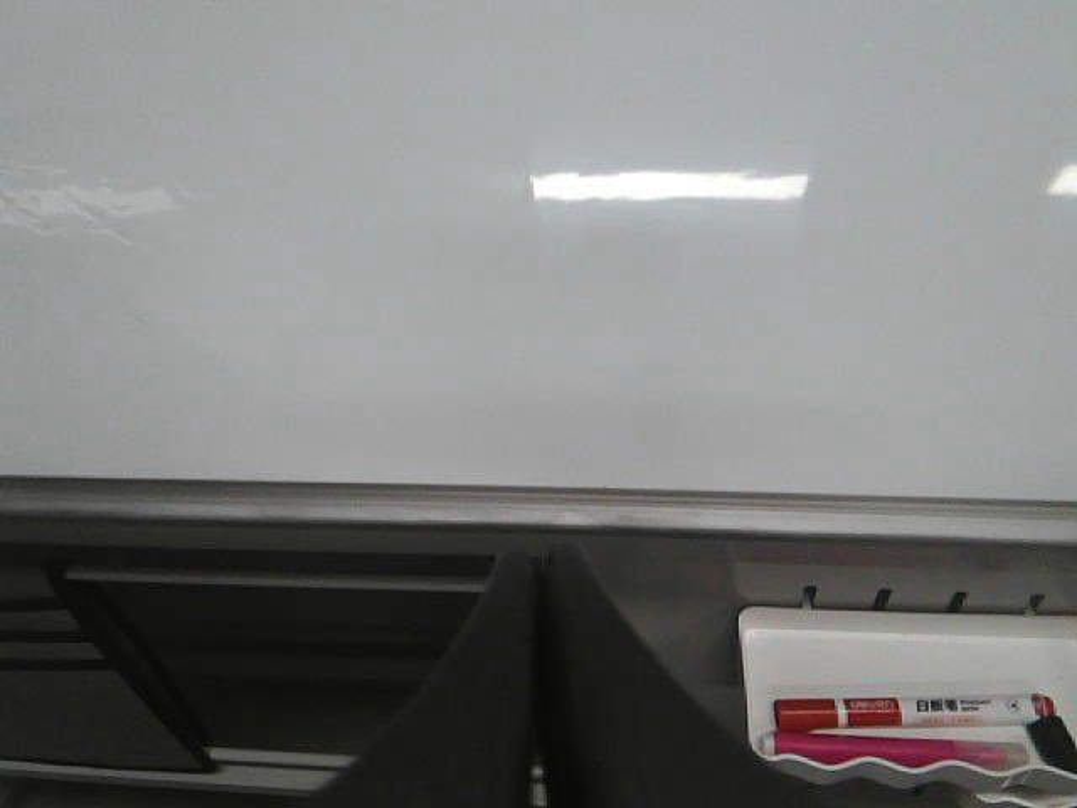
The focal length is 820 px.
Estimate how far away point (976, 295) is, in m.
0.327
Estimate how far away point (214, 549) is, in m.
0.470
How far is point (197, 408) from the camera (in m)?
0.384
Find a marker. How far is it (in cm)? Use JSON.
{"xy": [914, 753], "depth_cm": 41.7}
